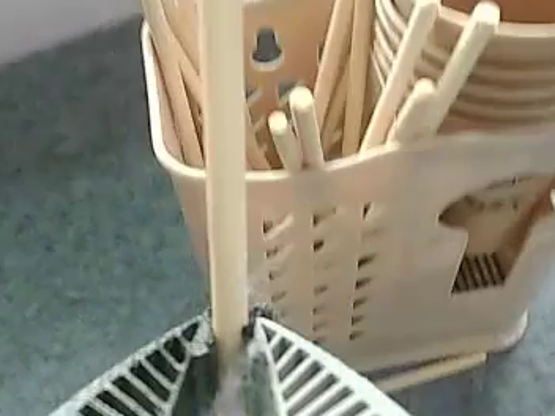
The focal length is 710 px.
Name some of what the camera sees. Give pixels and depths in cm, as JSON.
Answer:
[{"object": "cream slotted basket", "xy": [399, 259], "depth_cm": 25.2}]

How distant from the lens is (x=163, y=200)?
0.387 metres

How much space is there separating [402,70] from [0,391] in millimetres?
250

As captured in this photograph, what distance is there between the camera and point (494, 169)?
0.211m

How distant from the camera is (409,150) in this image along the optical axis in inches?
7.74

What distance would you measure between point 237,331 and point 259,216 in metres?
0.095

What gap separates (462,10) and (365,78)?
0.042 meters

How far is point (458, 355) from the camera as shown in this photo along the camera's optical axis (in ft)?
1.072

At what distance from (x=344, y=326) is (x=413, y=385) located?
0.179ft

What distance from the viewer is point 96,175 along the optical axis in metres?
0.398

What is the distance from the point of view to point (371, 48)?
0.719ft

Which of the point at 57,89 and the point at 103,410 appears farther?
the point at 57,89

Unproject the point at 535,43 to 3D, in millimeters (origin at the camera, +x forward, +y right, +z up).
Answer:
(171, 60, 38)

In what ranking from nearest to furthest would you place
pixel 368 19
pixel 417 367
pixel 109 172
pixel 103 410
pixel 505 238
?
pixel 103 410
pixel 368 19
pixel 505 238
pixel 417 367
pixel 109 172

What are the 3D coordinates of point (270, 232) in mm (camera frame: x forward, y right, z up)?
(225, -2, -8)

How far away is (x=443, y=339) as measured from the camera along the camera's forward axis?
31.9cm

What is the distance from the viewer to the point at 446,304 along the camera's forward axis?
0.290 meters

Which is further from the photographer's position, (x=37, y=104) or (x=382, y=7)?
(x=37, y=104)
